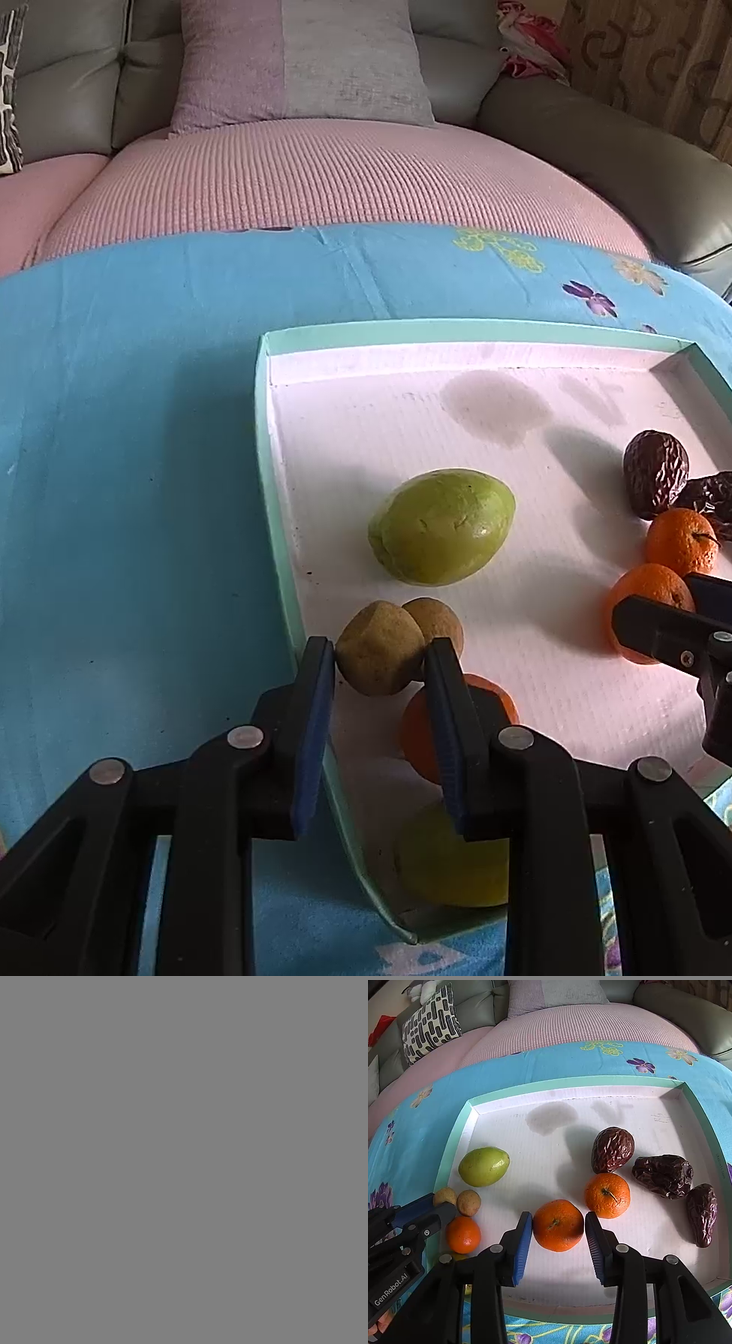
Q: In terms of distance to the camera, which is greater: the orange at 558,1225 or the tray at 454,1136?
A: The tray.
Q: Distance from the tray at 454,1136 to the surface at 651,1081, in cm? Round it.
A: Roughly 25 cm.
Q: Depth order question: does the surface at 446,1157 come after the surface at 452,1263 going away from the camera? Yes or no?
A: Yes.
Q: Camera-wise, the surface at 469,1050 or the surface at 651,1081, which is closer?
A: The surface at 651,1081.
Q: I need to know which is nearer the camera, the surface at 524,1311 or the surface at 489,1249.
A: The surface at 489,1249.
